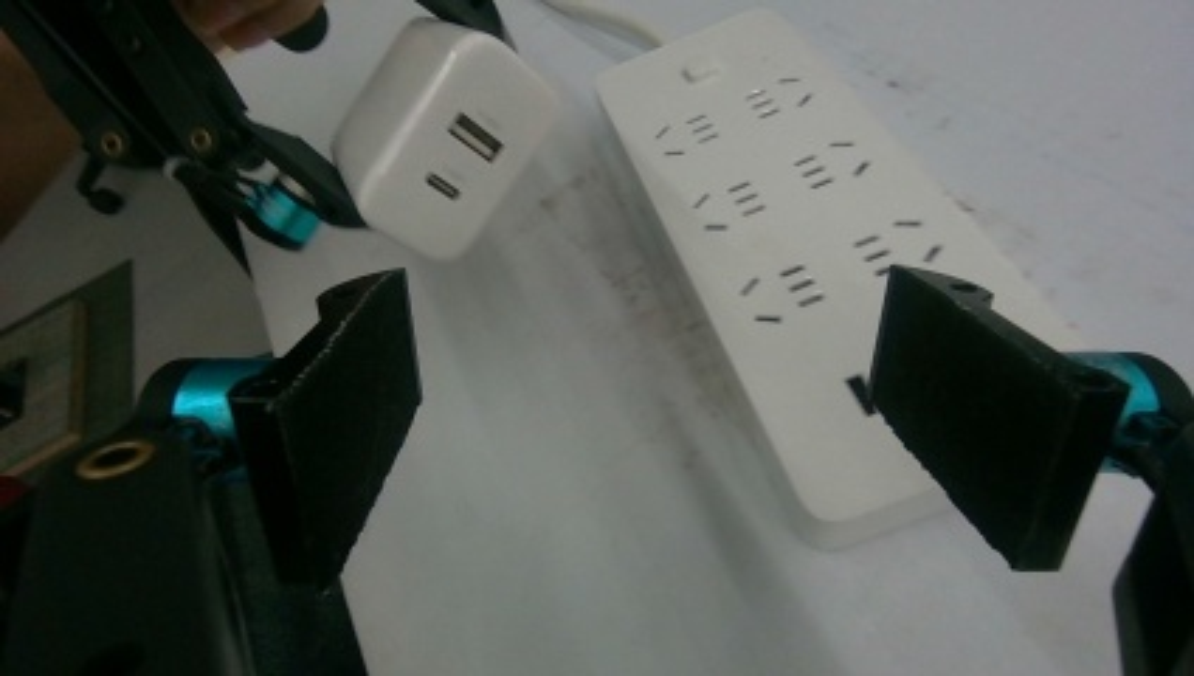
Suppose someone at the camera is told the white power strip is rightward of the white charger. Were they told the truth?
yes
Suppose this photo were printed on window glass so it reads correctly from indoors. Seen from outdoors, is the white charger to the right or left of the white power strip?
right
